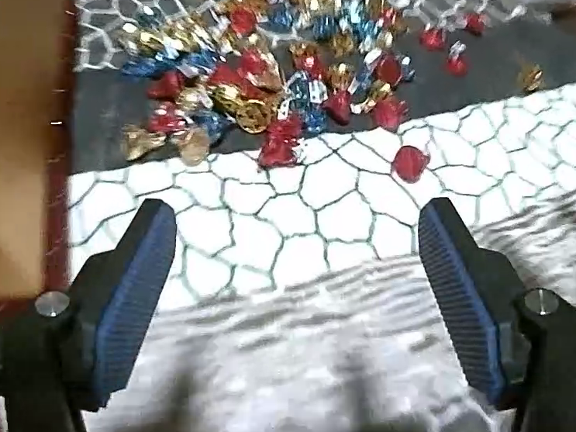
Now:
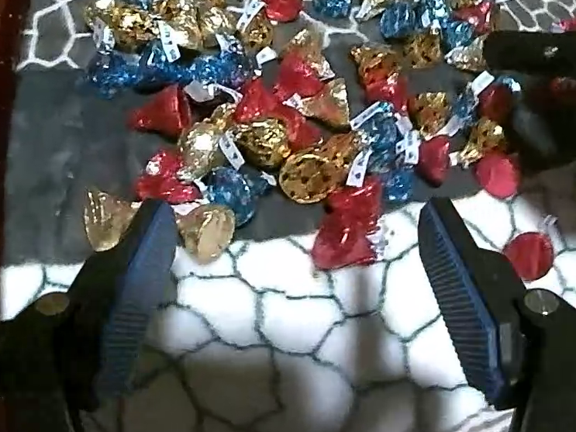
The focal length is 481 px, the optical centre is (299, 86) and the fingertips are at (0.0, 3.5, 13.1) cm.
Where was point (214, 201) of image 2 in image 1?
[197, 129]
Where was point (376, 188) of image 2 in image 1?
[297, 121]
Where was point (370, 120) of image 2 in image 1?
[293, 83]
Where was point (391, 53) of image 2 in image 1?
[313, 45]
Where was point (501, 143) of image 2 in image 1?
[388, 95]
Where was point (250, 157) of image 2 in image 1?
[218, 106]
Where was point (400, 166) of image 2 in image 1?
[314, 109]
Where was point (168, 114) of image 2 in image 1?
[170, 86]
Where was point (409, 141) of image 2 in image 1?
[321, 95]
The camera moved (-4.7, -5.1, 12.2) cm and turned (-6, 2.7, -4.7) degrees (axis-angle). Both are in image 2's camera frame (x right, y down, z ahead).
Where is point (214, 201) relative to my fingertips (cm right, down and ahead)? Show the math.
In image 1: (197, 129)
Lens distortion: small
Corrected for the turn = (197, 129) rotated by (6, -2.7, 4.7) degrees = (172, 69)
Shift in y = 69 - 201 = -132 px
Pixels from centre = 69 - 86 = -17 px
Depth = (focal length * move down - pixels from centre * move ahead) / shift = (481 * (-5.1) - (-17) * 12.2) / (-132) = (-2453.1 - (-207.4)) / (-132) = -2245.7 / (-132) = 17.0 cm
Right of the camera ≈ -3.1 cm
Down from the camera ≈ 4.2 cm
From the fingertips = (right, down, depth) - fingertips = (-3.1, 4.2, 17.0) - (0.0, 3.5, 13.1) = (-3.1, 0.7, 3.9) cm
Between the fingers? no
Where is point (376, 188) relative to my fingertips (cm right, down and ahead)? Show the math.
In image 1: (297, 121)
Lens distortion: small
Corrected for the turn = (297, 121) rotated by (6, -2.7, 4.7) degrees = (274, 69)
Shift in y = 69 - 188 = -119 px
Pixels from centre = 69 - 86 = -17 px
Depth = (focal length * move down - pixels from centre * move ahead) / shift = (481 * (-5.1) - (-17) * 12.2) / (-119) = (-2453.1 - (-207.4)) / (-119) = -2245.7 / (-119) = 18.9 cm
Right of the camera = (x - centre x) * depth / focal length = (376 - 299) * 18.9 / 481 = 3.0 cm
Down from the camera = (y - centre y) * depth / focal length = (188 - 86) * 18.9 / 481 = 4.0 cm
From the fingertips = (right, down, depth) - fingertips = (3.0, 4.0, 18.9) - (0.0, 3.5, 13.1) = (3.0, 0.5, 5.8) cm
Between the fingers? no
